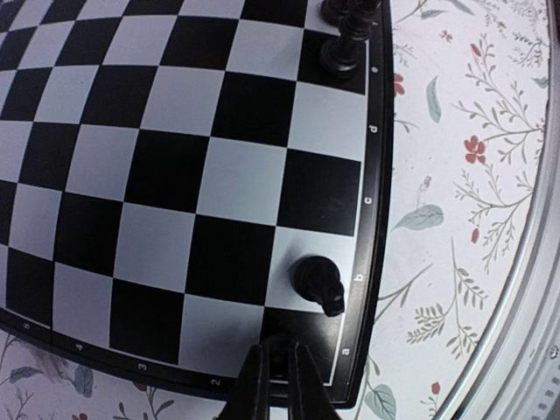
Prompt: Does the spot at pixel (x=416, y=323) lie beyond 7 inches of the camera?
Response: no

Prompt: How far does the spot at pixel (x=234, y=122) lie from the point of view of this shot in inches? A rough figure will do.
Response: It's 5 inches away.

Prompt: By how much does the camera's distance to the spot at pixel (x=507, y=150) exceed its distance to the spot at pixel (x=30, y=287) in inches? A rough figure will do.
Response: Close to 2 inches.

Prompt: Any idea how far the spot at pixel (x=416, y=323) is from the spot at pixel (x=85, y=255) in inches? A rough figure will do.
Response: Straight line: 6 inches.

